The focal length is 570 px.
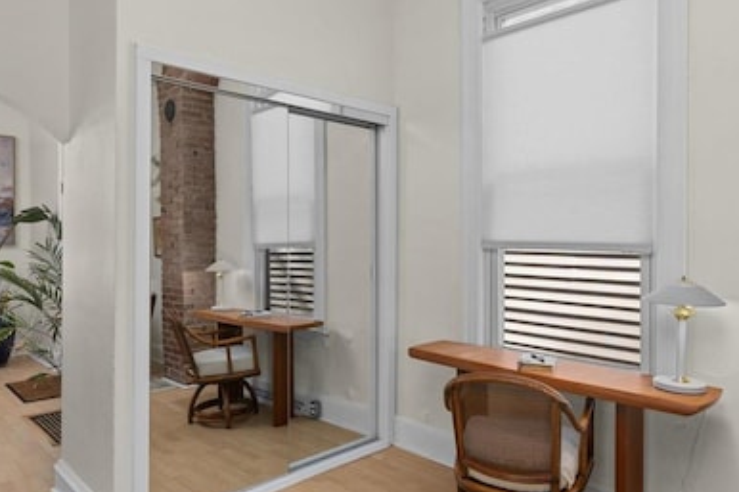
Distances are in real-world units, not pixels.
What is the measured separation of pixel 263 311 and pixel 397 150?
1378 millimetres

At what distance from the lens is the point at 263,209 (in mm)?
3123

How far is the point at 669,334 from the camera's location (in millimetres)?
2554

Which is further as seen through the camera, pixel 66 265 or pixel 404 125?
pixel 404 125

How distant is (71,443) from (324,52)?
2546 millimetres

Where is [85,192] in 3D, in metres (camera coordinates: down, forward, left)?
(-0.27, 2.80, 1.41)

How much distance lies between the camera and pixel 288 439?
10.8 feet

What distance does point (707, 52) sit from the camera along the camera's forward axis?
8.07 ft

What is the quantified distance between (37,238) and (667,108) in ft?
21.7

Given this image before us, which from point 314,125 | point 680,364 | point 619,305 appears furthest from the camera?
point 314,125

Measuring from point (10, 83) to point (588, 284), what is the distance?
304cm

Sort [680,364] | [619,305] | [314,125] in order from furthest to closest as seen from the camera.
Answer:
[314,125]
[619,305]
[680,364]

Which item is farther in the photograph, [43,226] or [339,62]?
[43,226]

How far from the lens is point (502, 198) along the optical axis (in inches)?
126

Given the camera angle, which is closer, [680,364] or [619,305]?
[680,364]

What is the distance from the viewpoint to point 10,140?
6.52m

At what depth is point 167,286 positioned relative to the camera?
8.96ft

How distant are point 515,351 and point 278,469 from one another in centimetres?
146

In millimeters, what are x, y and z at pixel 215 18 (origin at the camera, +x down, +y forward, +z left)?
(-1144, 2840, 775)

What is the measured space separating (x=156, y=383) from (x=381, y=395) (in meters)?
1.55

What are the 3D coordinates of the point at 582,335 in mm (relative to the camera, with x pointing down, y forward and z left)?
(455, 2934, -1083)

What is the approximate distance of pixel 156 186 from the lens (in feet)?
8.65

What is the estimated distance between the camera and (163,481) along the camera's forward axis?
272 cm
